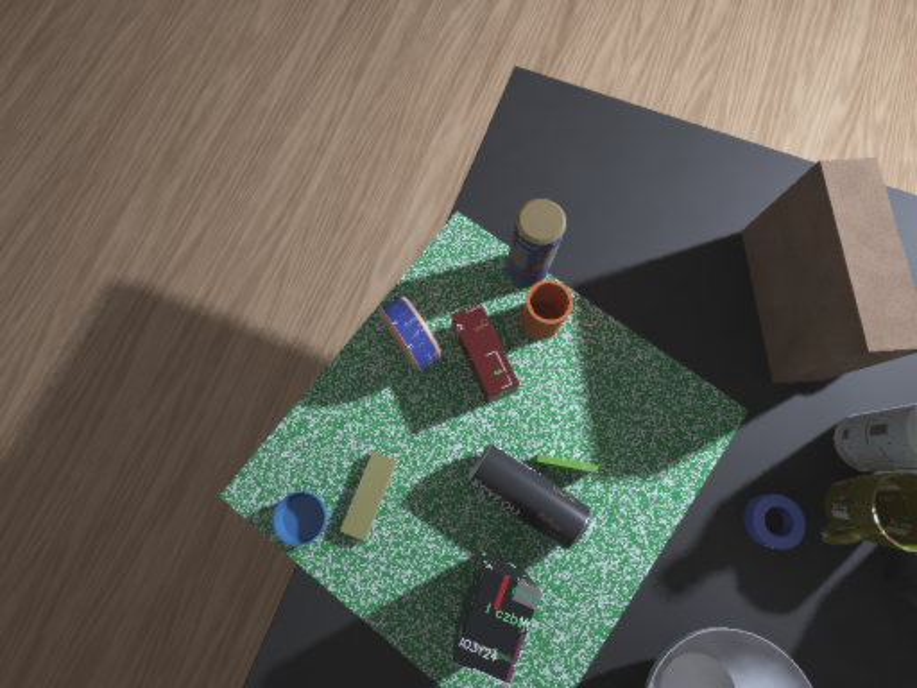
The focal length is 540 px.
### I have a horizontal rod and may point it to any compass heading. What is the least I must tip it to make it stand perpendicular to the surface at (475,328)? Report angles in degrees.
Approximately 90°.

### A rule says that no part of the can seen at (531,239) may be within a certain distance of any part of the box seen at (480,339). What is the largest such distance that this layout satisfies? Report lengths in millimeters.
Approximately 62 mm.

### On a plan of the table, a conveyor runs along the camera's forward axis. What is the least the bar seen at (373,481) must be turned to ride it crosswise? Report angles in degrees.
Approximately 69°.

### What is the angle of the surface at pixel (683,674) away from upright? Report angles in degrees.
Approximately 90°.

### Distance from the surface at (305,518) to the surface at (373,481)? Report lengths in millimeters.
Approximately 87 mm.

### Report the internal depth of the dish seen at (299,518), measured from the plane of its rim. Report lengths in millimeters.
Approximately 18 mm.

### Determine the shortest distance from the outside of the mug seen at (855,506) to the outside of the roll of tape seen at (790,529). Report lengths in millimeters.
Approximately 14 mm.

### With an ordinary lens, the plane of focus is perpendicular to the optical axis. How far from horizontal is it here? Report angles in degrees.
Approximately 15°.

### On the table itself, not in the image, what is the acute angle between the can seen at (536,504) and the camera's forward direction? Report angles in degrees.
Approximately 55°.

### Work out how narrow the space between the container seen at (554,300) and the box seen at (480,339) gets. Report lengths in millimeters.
Approximately 43 mm.

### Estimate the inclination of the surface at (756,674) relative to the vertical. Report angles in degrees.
Approximately 33°.

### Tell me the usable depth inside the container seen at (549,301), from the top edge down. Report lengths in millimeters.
Approximately 64 mm.

